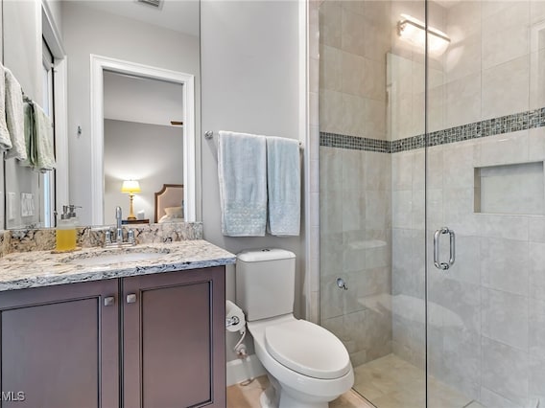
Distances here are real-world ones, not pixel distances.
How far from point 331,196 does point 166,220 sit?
1.08 m

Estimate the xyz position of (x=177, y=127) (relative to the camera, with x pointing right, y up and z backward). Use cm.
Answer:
(-53, 43, -159)

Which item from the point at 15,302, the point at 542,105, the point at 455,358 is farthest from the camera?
the point at 455,358

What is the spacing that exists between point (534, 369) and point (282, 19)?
2453 millimetres

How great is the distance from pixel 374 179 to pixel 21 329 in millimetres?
2013

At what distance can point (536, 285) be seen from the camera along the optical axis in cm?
149

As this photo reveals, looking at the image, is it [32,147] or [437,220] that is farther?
[437,220]

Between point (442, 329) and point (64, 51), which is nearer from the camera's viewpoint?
point (64, 51)

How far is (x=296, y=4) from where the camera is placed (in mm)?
1950

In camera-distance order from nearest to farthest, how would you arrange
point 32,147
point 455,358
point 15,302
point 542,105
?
point 15,302 < point 32,147 < point 542,105 < point 455,358

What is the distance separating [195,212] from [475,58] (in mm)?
1929

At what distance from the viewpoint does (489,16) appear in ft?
5.62

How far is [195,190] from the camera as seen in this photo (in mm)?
1621

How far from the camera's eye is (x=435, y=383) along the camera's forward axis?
176cm

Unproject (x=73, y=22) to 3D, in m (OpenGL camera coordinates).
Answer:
(-0.98, 0.90, -1.38)

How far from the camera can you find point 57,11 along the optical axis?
1.34 metres

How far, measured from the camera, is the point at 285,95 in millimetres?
1904

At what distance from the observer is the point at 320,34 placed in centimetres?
196

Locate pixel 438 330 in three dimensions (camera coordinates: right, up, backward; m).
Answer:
(1.06, -0.81, -1.84)

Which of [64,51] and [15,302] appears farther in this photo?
[64,51]

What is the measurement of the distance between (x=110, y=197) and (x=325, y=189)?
1309mm

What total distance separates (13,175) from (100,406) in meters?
1.01

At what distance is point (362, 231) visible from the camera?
2.02 meters
